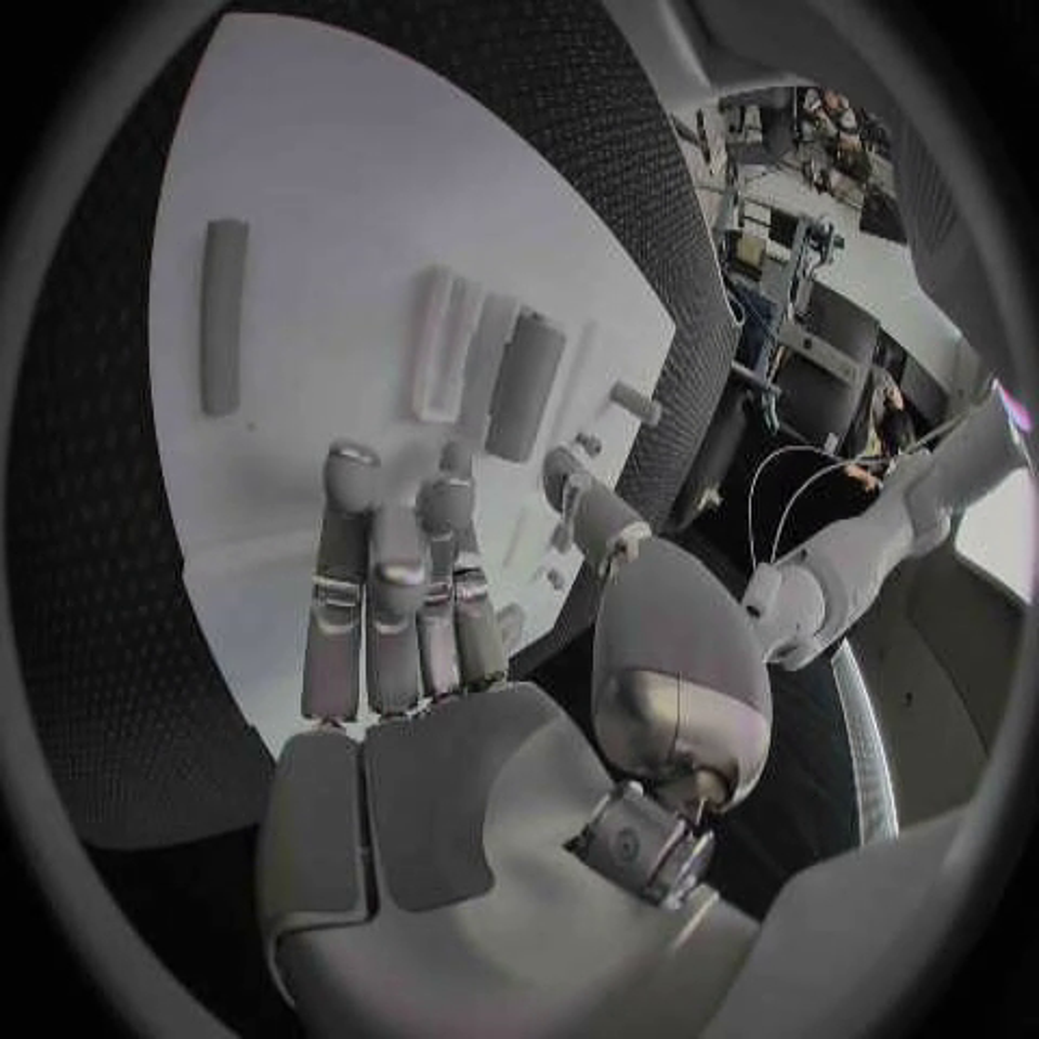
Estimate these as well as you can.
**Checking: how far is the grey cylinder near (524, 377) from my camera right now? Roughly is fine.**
13 cm

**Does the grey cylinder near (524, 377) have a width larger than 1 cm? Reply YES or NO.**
YES

